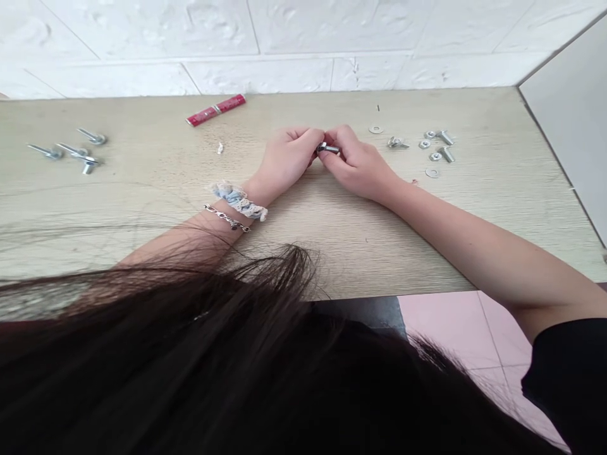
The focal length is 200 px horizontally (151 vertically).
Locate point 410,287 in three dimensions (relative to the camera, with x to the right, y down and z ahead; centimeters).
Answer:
(12.5, 9.2, 22.9)

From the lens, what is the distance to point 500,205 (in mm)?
256

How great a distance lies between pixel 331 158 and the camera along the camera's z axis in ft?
0.72

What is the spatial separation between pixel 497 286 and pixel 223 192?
29.6 cm

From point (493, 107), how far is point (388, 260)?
1.199 ft

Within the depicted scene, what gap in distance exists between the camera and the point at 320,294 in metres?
0.23

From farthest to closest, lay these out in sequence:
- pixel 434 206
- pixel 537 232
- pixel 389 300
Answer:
pixel 389 300
pixel 537 232
pixel 434 206

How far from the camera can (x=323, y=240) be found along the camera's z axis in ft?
0.81

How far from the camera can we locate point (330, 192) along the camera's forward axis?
26.7cm

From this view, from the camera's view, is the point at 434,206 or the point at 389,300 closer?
the point at 434,206

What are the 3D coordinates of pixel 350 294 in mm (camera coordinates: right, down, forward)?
(54, 101, 227)

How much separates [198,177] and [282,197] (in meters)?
0.12

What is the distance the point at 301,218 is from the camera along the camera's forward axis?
10.11 inches

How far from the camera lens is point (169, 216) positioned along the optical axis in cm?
26.2

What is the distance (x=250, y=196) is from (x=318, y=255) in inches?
4.59

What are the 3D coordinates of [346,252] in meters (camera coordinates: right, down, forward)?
(0.053, 0.040, 0.241)

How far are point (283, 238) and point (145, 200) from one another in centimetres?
19.2

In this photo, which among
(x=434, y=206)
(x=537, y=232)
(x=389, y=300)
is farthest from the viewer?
(x=389, y=300)

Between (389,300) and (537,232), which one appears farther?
(389,300)

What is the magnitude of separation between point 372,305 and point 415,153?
376 mm

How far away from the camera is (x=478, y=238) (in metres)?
0.19

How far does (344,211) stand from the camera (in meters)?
0.26
